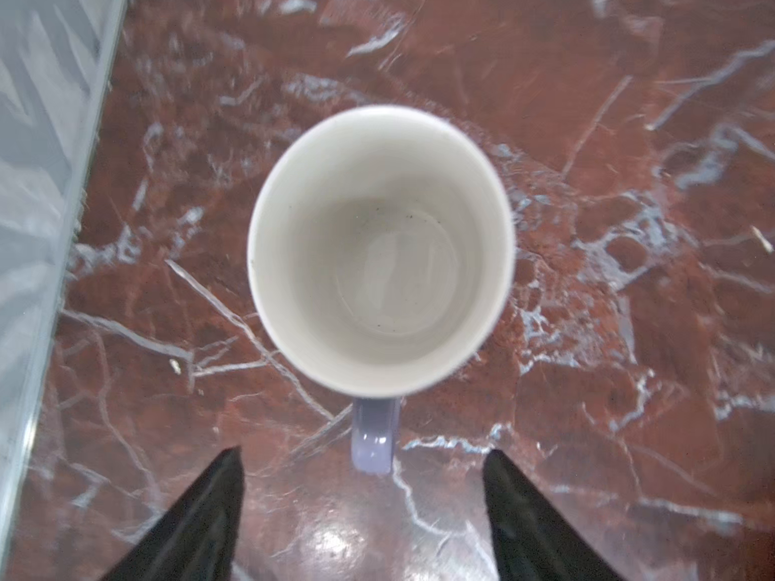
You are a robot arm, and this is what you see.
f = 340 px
1. Relative to the fingertips, is the speckled cream stoneware mug @ column 380, row 232 or the handle @ column 377, row 412 nearer?
It's the handle.
